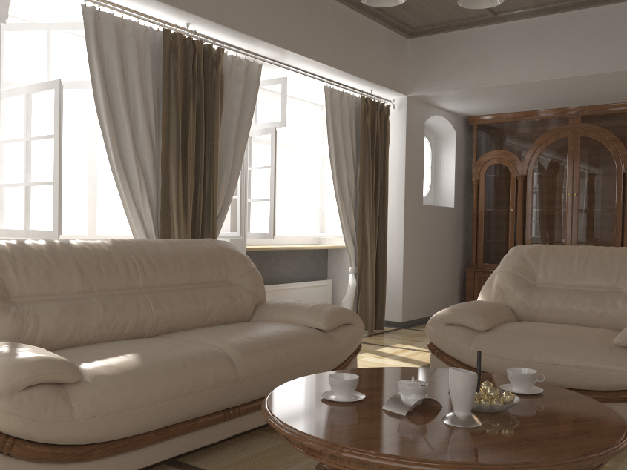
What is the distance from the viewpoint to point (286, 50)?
495 cm

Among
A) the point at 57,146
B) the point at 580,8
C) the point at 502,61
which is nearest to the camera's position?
the point at 57,146

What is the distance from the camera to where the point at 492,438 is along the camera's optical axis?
1.82 m

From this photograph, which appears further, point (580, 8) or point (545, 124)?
point (545, 124)

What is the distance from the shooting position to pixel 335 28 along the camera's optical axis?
546cm

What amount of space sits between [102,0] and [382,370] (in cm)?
259

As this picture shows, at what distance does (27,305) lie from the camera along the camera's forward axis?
2.57m

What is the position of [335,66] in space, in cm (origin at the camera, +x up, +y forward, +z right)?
(140, 547, 18)

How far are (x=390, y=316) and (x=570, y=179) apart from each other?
95.5 inches

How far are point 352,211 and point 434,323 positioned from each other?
8.40 ft

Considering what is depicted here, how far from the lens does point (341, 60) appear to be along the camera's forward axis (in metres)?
5.54

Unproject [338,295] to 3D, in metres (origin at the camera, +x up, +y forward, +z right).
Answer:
(-0.64, 6.96, 0.27)

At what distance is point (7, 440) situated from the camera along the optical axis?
1.93m

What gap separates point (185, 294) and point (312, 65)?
2.79m

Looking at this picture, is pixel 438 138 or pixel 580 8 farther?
pixel 438 138

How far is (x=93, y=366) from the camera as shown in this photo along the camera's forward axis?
2279 millimetres

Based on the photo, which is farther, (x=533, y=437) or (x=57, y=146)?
(x=57, y=146)

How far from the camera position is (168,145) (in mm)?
4136

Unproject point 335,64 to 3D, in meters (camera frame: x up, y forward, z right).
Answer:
(1.41, 5.46, 0.18)

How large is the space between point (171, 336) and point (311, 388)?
909 mm

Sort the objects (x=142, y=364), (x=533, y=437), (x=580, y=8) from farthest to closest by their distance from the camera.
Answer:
(x=580, y=8), (x=142, y=364), (x=533, y=437)

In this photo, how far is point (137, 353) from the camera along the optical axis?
8.17 feet

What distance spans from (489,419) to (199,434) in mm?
1181
